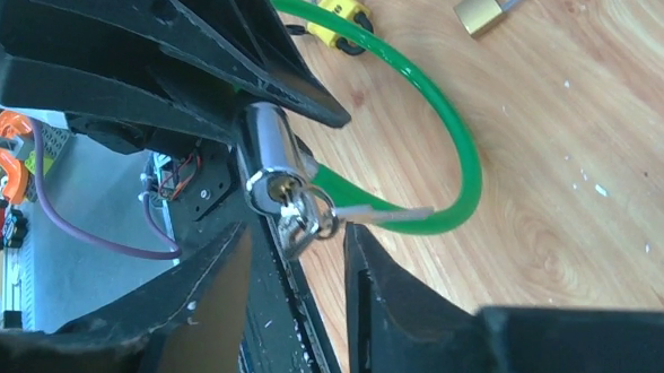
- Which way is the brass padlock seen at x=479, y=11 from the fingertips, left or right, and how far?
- 0.124 m right, roughly.
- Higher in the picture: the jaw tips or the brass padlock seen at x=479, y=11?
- In the picture, the brass padlock seen at x=479, y=11 appears higher than the jaw tips.
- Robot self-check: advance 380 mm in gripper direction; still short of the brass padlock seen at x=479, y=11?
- No.
